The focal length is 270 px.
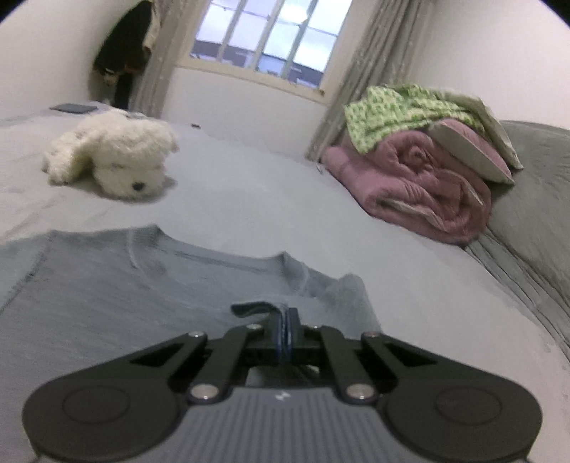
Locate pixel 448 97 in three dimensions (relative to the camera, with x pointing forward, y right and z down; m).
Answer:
(0.698, 0.594, -0.550)

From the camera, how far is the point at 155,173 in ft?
1.182

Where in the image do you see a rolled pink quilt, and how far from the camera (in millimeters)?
(420,182), 708 millimeters

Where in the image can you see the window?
(267, 36)

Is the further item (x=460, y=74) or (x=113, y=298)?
(x=460, y=74)

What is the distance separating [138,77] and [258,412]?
2.495m

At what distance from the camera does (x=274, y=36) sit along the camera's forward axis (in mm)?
1800

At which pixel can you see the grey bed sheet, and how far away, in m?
(249, 185), 0.570 m

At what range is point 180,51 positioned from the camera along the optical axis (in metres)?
1.687

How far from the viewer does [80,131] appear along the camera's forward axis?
0.357 m

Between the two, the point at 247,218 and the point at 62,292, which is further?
the point at 247,218

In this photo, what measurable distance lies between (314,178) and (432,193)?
406 mm

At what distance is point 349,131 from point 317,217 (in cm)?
57.5

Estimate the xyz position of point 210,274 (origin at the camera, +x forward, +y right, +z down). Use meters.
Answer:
(0.260, -0.072, 0.023)

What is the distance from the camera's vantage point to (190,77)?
72.04 inches

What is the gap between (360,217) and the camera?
65.6 centimetres

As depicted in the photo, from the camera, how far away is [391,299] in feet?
1.108

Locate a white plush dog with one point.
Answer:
(114,153)

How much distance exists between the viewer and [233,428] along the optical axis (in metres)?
0.048

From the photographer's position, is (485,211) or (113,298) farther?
(485,211)

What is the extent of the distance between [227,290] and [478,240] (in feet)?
3.018
